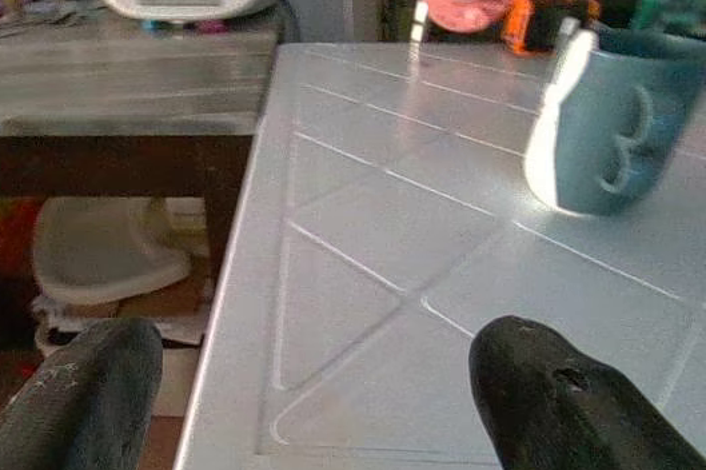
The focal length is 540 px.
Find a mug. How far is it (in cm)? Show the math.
Pixel: (623, 87)
Endpoints: (545, 95), (674, 141)
Size in pixels = √((674 - 545)² + (141 - 95)²) = 137 px
Physical size ≈ 7.3 cm
Distance = focal length × physical size / size in pixels = 540 × 7.3 / 137 = 28.8 cm
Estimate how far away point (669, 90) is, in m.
0.261
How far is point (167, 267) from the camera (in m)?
1.006
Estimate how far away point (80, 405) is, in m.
0.068
